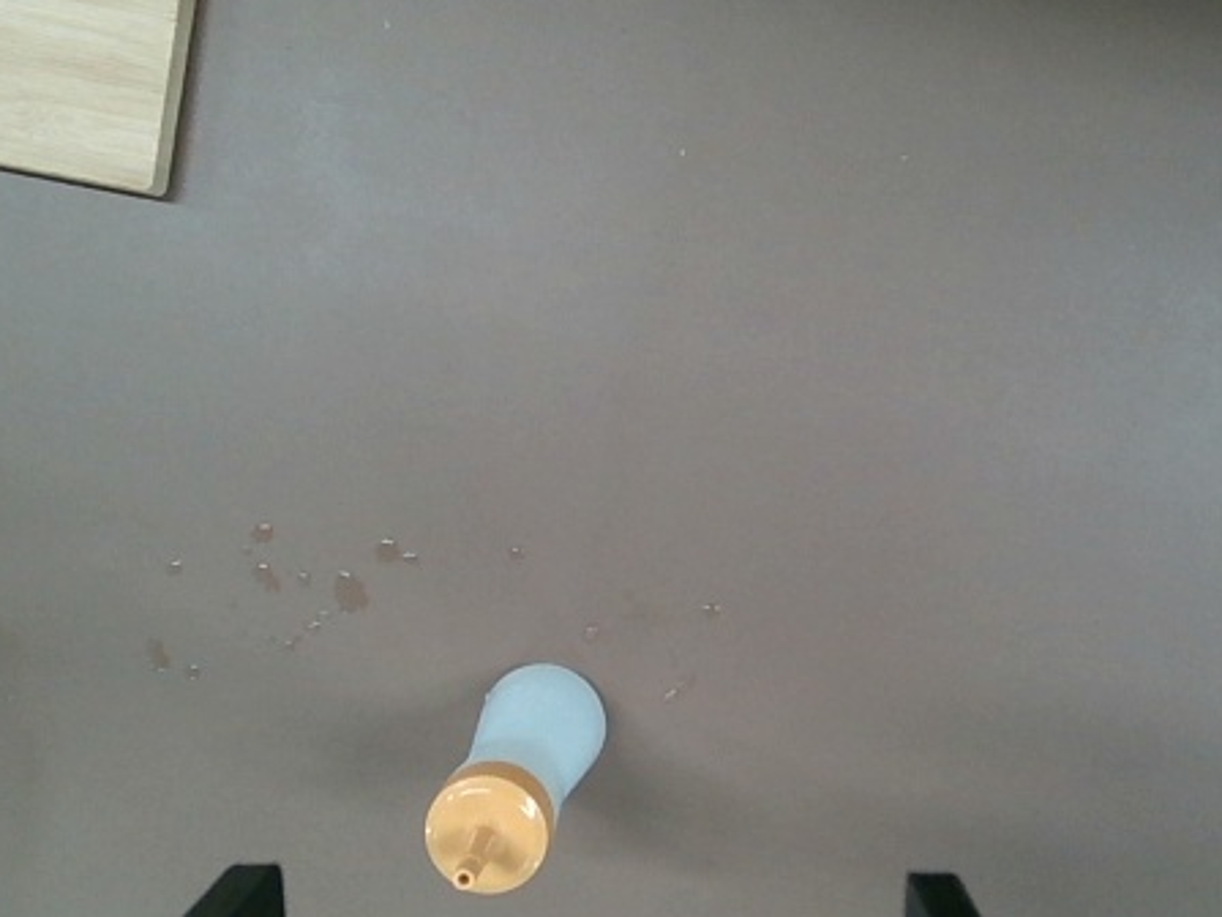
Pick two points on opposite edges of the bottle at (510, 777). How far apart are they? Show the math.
Actual span ≈ 4.5 cm
Opposite edges: (470, 757), (560, 804)
Apparent span = sqrt((560 - 470)^2 + (804 - 757)^2) = 102 px
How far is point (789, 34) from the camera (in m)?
0.563
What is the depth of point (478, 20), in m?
0.569
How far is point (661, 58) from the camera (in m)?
0.567
